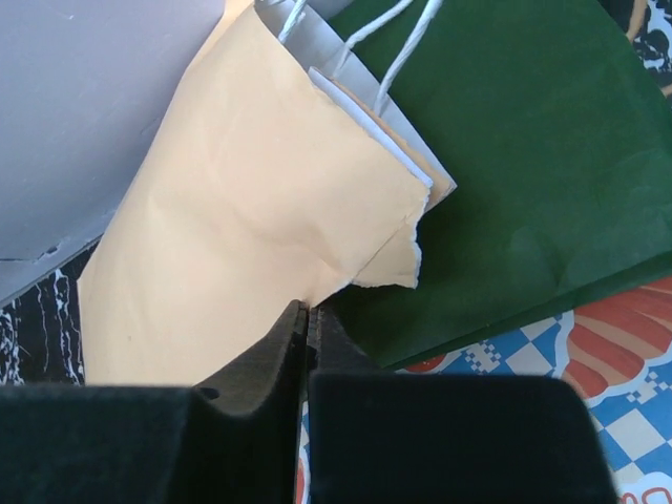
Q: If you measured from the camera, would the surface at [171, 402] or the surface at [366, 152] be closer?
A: Of the surface at [171, 402] and the surface at [366, 152], the shallower in depth is the surface at [171, 402].
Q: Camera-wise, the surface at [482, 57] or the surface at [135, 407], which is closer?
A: Between the surface at [482, 57] and the surface at [135, 407], the lens is nearest to the surface at [135, 407].
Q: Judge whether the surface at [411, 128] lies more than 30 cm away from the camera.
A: Nope
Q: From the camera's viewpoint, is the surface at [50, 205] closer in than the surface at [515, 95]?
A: Nope
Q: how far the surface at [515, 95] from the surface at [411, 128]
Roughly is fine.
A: As the crow flies, the surface at [515, 95] to the surface at [411, 128] is 4 cm.
